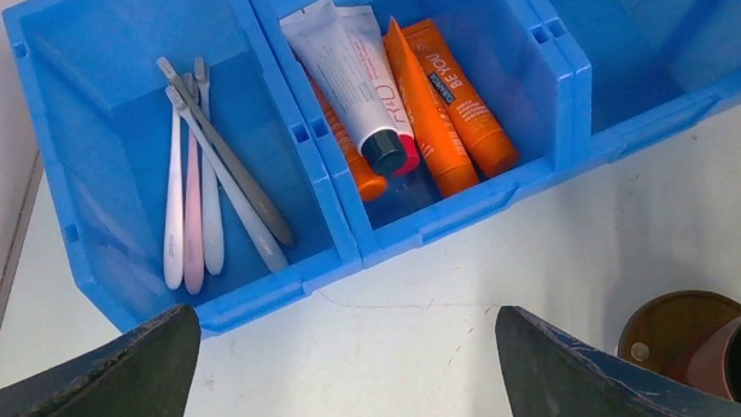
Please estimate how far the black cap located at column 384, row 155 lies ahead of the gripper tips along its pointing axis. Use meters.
Approximately 0.192 m.
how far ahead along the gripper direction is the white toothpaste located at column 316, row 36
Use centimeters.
Approximately 31.0 cm.
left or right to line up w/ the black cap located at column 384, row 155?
Right.
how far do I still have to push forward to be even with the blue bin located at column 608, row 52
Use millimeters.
Approximately 318 mm.
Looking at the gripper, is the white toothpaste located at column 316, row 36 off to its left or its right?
Left.
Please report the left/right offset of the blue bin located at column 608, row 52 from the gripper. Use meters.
Right 0.213 m.
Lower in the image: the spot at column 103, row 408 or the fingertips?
The spot at column 103, row 408.
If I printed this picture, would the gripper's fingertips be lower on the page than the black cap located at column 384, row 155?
Yes.
